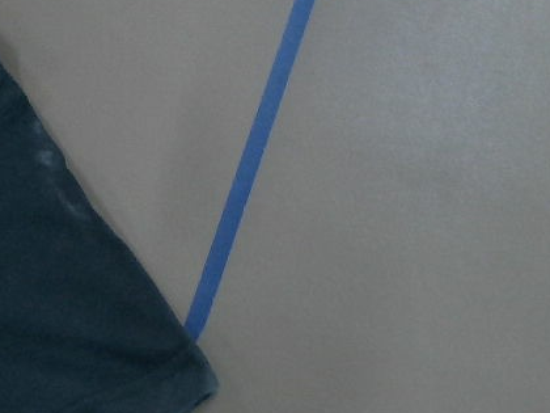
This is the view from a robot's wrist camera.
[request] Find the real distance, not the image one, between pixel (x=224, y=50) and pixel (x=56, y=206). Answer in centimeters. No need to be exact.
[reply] 12cm.
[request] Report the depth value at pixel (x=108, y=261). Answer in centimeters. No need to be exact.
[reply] 30cm.
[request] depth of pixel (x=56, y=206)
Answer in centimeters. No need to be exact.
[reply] 30cm.
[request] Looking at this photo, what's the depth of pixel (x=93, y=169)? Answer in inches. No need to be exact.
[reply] 12in.
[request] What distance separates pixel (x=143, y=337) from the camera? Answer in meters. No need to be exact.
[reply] 0.29m.
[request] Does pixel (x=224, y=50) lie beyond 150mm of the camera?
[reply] Yes.
